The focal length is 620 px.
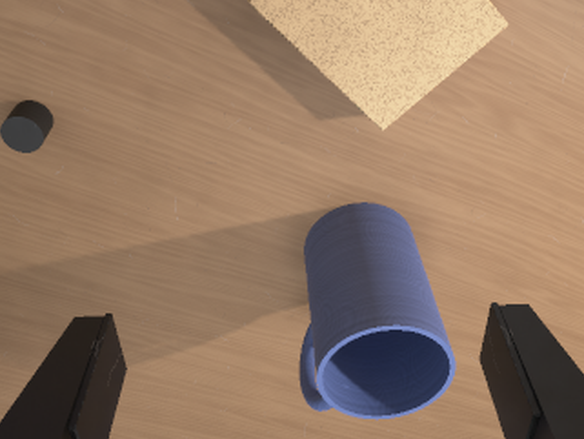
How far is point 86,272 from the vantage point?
1.363 feet

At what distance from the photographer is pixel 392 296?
32.4 centimetres

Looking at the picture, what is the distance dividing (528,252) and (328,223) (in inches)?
5.71

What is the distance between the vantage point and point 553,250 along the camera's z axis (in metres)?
0.423

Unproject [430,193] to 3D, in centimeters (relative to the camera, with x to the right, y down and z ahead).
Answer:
(8.7, -1.6, 39.1)

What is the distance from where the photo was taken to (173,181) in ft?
1.235

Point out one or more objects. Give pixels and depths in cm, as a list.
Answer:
- mug (364, 297): 32.5 cm
- cap (26, 126): 32.8 cm

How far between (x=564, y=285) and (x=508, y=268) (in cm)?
4.8

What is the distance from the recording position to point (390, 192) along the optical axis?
1.274 feet

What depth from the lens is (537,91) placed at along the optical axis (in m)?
0.352

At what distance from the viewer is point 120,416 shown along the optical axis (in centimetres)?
50.5

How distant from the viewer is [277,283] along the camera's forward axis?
0.429 m

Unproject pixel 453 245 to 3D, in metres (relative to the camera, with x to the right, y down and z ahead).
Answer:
(0.109, 0.017, 0.416)
